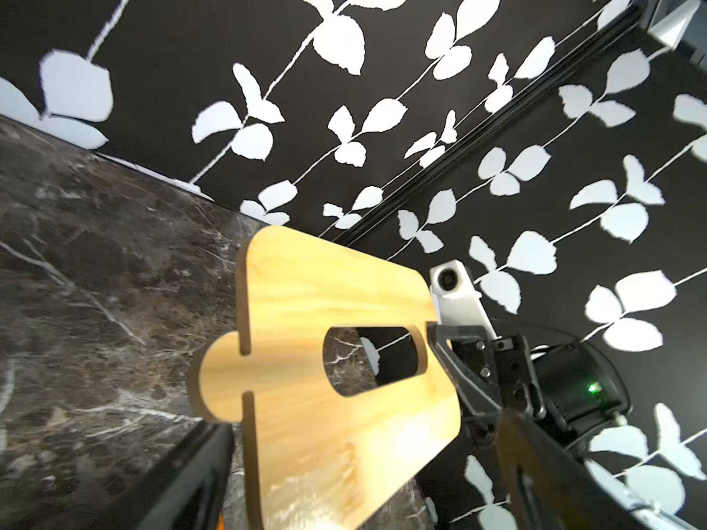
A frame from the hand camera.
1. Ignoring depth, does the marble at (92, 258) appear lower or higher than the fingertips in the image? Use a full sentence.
The marble at (92, 258) is higher in the image.
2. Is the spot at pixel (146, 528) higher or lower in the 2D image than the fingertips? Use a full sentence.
In the 2D image, the spot at pixel (146, 528) appears lower than the fingertips.
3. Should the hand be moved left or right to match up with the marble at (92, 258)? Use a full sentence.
Relative to the end effector, the marble at (92, 258) falls on the left.
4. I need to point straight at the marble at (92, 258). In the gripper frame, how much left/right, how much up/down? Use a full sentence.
The in-plane displacement from the gripper axis to the marble at (92, 258) amounts to 32.8 centimeters left and 7.5 centimeters down.
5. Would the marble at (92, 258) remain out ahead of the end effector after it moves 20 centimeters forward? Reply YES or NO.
YES
